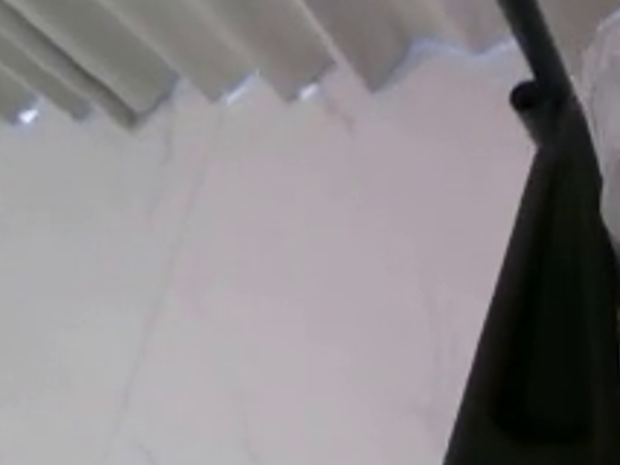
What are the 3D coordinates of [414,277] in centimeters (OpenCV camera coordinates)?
(16.5, 6.8, 146.1)

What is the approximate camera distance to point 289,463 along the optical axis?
142.8 centimetres

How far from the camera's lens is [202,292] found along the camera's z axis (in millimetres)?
1649

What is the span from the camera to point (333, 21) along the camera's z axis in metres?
1.571

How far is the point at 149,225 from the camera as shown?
1772mm

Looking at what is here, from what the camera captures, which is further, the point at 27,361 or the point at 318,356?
the point at 27,361

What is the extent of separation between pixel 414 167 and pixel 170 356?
19.47 inches

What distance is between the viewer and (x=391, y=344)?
1429mm

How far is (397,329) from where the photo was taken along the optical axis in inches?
56.46

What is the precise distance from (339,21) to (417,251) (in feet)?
1.337

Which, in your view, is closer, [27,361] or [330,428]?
[330,428]

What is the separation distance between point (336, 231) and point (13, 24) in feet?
2.181

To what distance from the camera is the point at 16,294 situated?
6.071 ft

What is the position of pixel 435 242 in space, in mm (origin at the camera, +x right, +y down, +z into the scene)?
(197, 15, 1470)

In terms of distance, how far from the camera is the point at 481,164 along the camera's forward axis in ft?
4.907

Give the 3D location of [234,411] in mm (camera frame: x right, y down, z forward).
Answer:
(-103, 269, 1515)

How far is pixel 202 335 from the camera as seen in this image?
1608 mm

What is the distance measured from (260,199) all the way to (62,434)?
1.589 feet

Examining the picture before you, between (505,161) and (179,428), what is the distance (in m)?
0.648

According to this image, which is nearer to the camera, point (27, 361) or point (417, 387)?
point (417, 387)

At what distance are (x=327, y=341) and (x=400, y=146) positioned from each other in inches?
13.66
